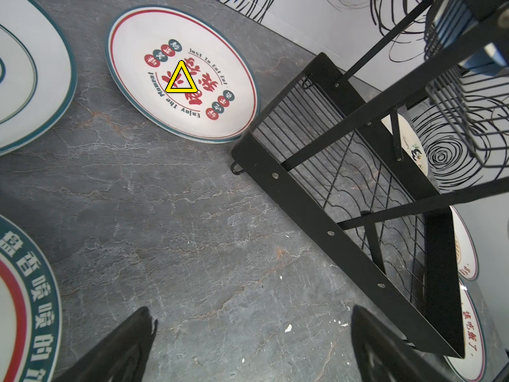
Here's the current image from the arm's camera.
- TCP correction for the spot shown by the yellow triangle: 9.4 cm left; 9.0 cm up
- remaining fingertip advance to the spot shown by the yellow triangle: 26.8 cm
